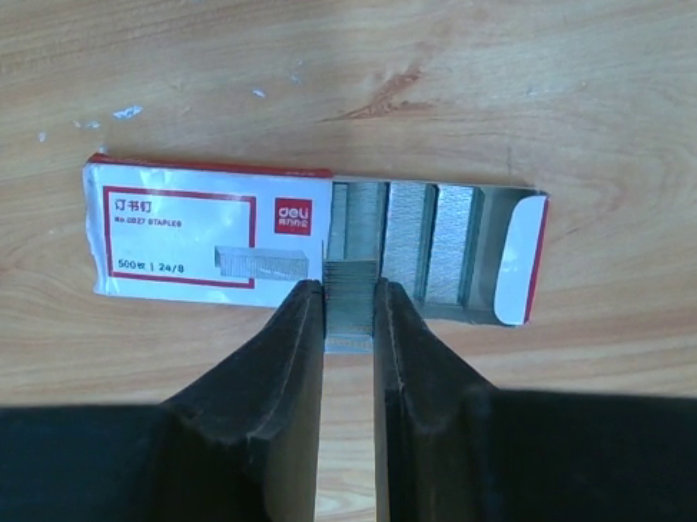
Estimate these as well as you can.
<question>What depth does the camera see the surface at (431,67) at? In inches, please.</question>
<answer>It's roughly 6.4 in from the lens.</answer>
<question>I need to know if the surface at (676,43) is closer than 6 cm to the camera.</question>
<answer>no</answer>
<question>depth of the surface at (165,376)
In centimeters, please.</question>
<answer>Its depth is about 19.8 cm.</answer>
